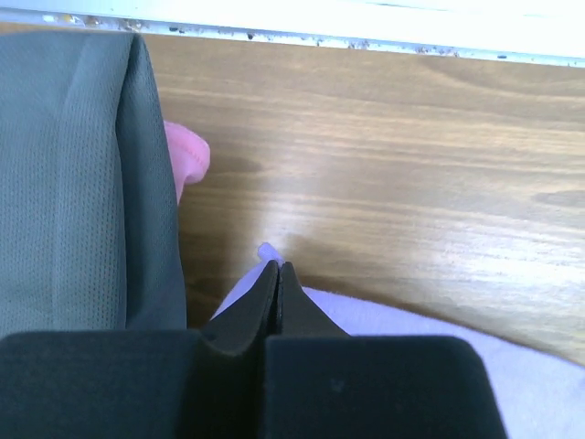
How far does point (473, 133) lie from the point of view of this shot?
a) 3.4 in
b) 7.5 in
b
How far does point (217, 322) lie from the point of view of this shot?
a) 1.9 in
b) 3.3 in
b
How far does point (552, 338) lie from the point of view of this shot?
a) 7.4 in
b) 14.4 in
a
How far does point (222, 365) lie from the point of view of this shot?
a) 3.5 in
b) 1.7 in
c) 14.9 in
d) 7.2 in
b
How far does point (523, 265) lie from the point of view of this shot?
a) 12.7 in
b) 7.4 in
b
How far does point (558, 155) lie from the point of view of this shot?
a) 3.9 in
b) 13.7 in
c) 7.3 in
c
